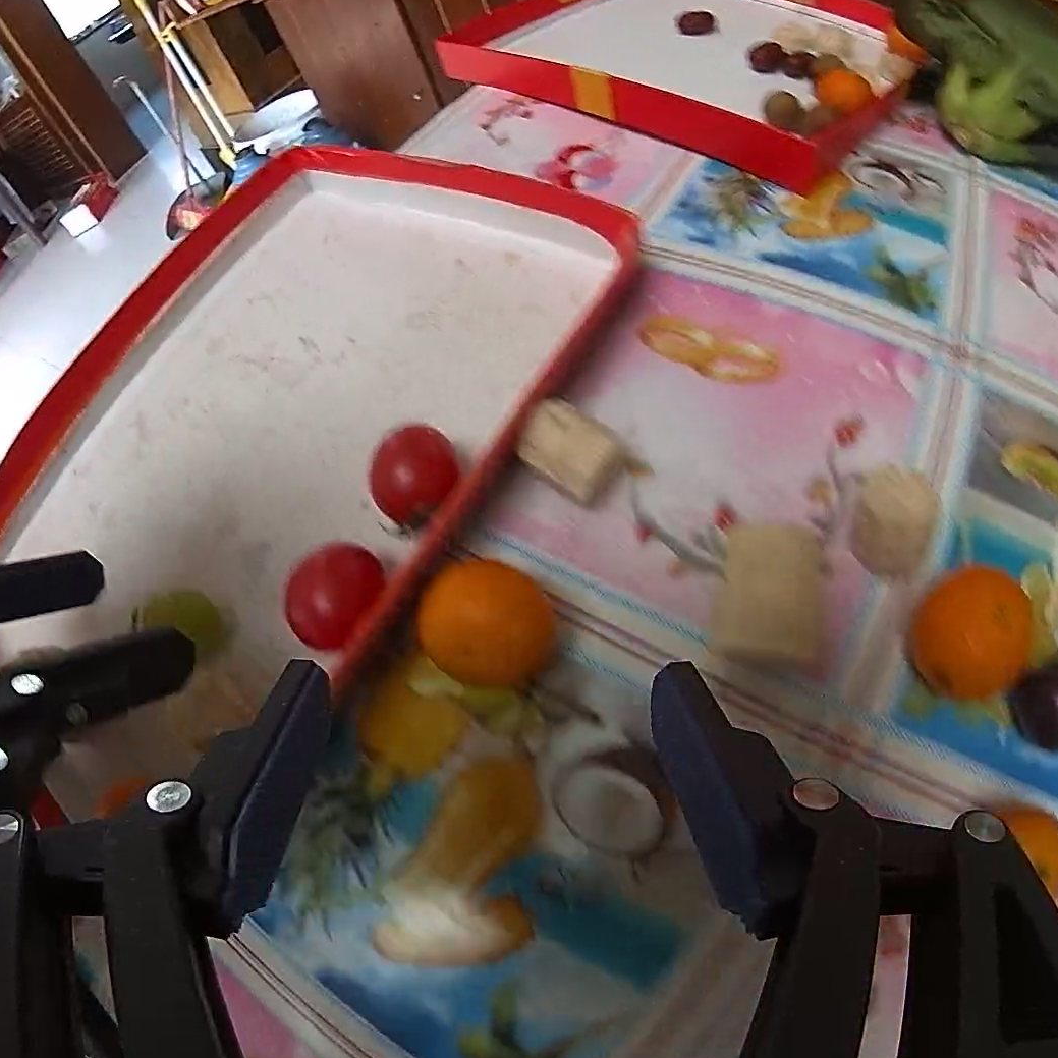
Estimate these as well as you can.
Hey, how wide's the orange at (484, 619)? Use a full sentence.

The width of the orange at (484, 619) is 3.6 cm.

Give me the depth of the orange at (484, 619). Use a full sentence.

Along the camera's viewing axis, the orange at (484, 619) is 15.4 cm out.

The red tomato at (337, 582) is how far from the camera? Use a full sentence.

Looking through the camera, the red tomato at (337, 582) is about 16.8 cm away.

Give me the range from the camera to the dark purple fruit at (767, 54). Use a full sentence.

The camera is separated from the dark purple fruit at (767, 54) by 26.7 cm.

